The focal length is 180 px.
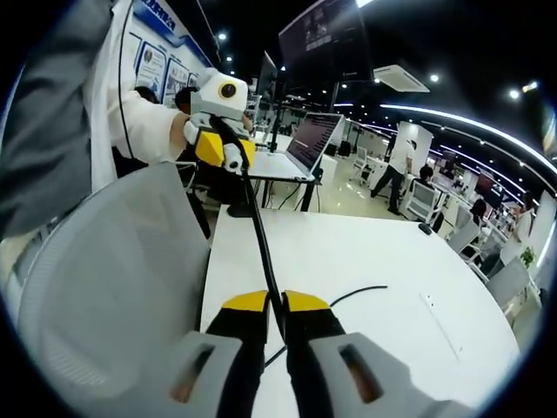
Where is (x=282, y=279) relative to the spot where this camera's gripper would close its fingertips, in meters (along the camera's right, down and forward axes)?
(0.006, 0.095, 0.269)

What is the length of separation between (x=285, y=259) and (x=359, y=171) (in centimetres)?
456.5

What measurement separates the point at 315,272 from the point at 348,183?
424.0cm

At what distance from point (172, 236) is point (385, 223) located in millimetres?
862

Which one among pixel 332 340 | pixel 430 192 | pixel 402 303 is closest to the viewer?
pixel 332 340

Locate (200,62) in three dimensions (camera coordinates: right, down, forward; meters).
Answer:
(-1.548, -2.948, 2.510)

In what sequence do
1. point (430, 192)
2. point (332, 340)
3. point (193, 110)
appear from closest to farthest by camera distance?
1. point (332, 340)
2. point (193, 110)
3. point (430, 192)

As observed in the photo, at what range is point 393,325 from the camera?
0.29 m

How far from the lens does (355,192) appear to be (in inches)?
145.99

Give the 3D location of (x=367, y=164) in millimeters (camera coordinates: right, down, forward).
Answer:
(2296, -1176, 4196)

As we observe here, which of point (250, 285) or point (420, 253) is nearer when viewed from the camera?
point (250, 285)

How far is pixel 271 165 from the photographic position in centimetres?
68.3

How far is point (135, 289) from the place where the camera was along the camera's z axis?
7.20 inches

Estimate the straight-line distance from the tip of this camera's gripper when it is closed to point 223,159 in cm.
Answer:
12.6

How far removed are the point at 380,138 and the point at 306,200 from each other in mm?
5423

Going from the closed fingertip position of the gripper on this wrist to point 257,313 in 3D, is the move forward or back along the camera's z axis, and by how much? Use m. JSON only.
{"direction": "back", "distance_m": 0.047}

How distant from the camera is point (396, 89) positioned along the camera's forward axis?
2567 millimetres

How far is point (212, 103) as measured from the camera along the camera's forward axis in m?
0.22

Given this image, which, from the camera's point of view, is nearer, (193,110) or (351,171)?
(193,110)

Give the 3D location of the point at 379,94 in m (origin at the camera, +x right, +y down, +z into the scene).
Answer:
(2.867, -3.284, 3.851)

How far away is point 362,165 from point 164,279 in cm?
479.2

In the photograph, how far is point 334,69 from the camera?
45.1 centimetres

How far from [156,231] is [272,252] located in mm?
295

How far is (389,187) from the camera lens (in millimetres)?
3646

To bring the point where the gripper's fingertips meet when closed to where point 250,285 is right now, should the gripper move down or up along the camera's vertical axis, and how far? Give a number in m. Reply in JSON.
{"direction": "down", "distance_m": 0.097}

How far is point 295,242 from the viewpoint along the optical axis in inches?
20.79

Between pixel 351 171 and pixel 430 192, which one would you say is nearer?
pixel 430 192
